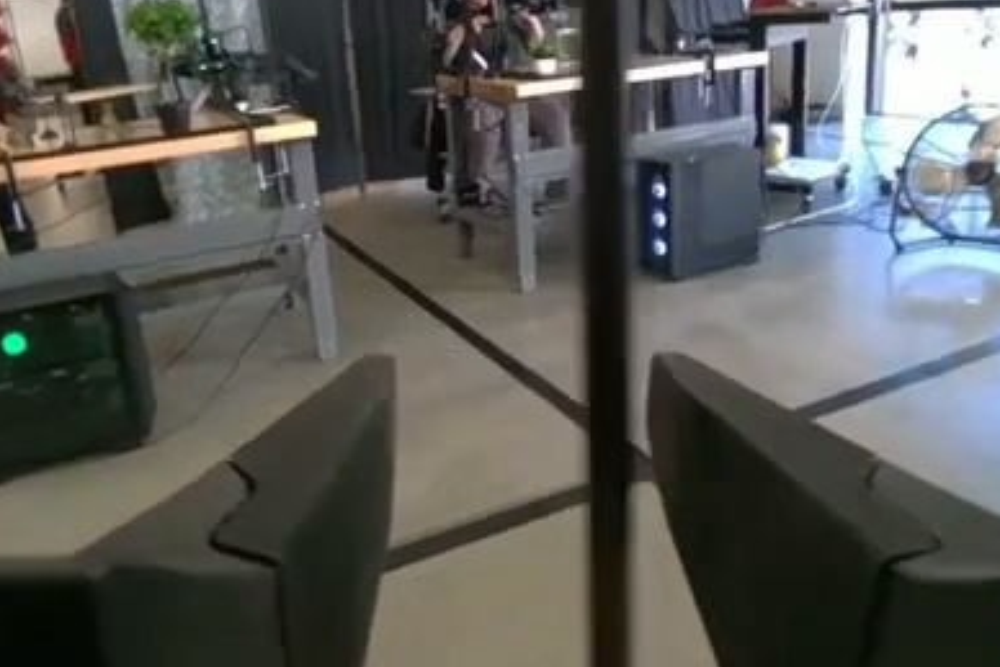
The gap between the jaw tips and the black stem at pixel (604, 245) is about 2.7 cm.
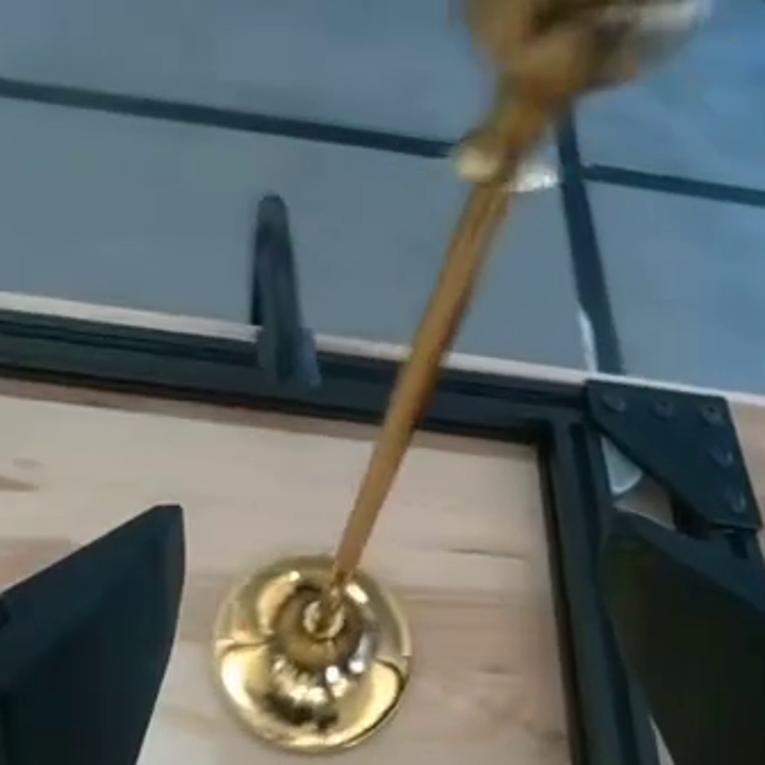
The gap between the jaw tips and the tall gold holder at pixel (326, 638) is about 14.8 cm.
